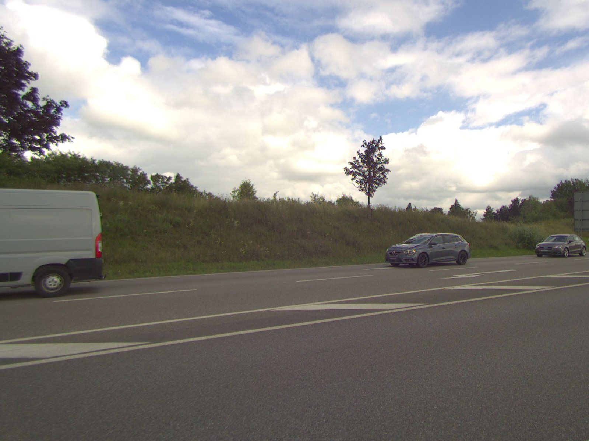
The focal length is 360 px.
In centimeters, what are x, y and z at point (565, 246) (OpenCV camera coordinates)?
(1733, 158, 2224)

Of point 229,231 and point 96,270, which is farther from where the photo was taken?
point 229,231

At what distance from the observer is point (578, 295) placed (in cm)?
767

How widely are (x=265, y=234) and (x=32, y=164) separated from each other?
566 inches

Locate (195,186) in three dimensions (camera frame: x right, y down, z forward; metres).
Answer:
(-6.95, -2.29, 26.05)

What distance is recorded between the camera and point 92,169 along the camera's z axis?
23.5 meters

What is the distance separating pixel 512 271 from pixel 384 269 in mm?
4287

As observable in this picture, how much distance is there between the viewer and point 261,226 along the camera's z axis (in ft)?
67.3

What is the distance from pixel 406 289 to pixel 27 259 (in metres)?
8.69

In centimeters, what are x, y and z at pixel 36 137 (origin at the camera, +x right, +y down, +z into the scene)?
(-1249, -386, 1838)

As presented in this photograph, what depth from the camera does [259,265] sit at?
16.3 metres

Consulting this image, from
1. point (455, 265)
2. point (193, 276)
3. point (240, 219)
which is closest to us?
point (193, 276)

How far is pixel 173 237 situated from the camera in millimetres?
17805

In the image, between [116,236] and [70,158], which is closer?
[116,236]

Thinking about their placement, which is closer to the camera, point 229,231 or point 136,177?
point 229,231

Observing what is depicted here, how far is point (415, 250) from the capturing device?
15268 mm

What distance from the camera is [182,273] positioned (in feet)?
41.6

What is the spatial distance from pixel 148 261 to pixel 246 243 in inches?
191

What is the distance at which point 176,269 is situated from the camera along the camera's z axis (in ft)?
45.4

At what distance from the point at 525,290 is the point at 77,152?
82.1 feet

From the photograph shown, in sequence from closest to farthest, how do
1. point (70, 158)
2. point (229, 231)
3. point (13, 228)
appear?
point (13, 228)
point (229, 231)
point (70, 158)

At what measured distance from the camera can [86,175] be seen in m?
23.5

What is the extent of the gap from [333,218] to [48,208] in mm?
17806
